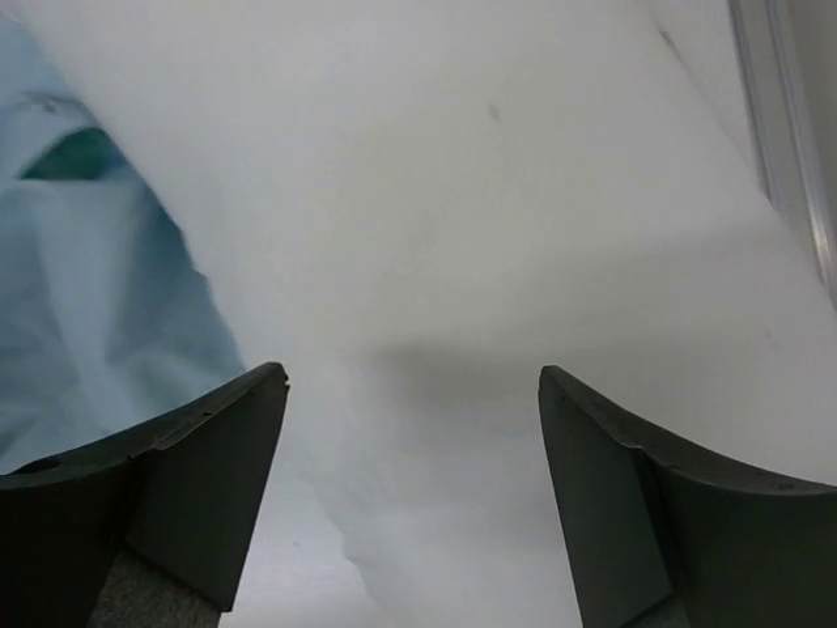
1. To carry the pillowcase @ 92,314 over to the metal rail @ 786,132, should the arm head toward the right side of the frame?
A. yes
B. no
A. yes
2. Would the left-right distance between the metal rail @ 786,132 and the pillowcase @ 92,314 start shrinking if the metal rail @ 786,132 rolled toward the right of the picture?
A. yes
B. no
B. no
